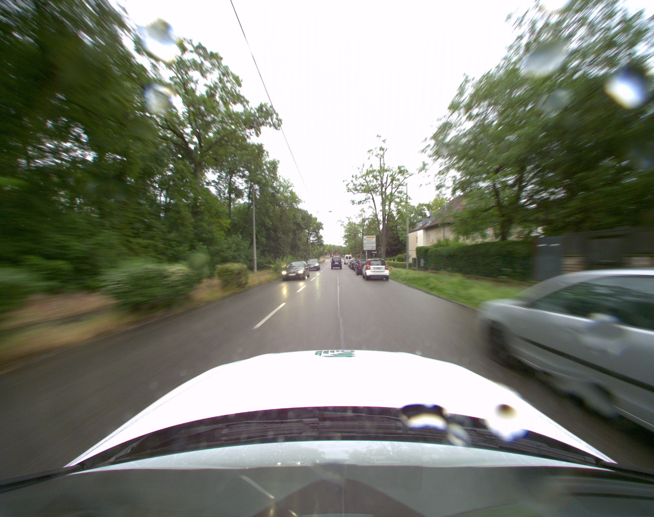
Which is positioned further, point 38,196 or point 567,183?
point 38,196

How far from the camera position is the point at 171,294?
7.49 metres

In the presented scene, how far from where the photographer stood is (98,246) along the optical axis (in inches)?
436

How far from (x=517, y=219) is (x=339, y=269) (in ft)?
73.2

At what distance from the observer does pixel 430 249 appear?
72.9ft

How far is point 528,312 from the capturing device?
300 cm

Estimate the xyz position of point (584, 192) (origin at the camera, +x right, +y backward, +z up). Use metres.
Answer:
(9.73, -9.40, 2.45)

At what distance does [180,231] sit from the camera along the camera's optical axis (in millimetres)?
21045

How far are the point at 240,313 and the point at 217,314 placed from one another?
0.63 metres

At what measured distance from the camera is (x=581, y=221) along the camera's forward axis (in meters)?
9.59

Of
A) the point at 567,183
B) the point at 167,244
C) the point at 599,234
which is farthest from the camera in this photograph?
the point at 167,244

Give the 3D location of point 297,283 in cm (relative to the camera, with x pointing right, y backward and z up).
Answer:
(-218, -1577, -167)

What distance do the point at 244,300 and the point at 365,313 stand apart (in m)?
5.23

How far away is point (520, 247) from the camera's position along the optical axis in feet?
37.5

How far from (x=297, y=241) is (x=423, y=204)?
33012mm

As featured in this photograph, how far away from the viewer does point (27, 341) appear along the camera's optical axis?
422 cm

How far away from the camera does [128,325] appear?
6.16 meters

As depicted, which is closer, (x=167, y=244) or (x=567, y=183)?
(x=567, y=183)

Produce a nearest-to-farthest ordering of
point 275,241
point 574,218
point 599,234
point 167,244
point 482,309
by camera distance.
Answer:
point 482,309, point 599,234, point 574,218, point 167,244, point 275,241

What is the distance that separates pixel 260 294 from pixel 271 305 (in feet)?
10.2

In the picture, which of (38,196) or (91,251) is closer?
(91,251)

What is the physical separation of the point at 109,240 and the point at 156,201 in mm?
9879

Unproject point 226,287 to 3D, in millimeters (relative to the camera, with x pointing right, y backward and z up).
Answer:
(-5212, -12166, -1479)
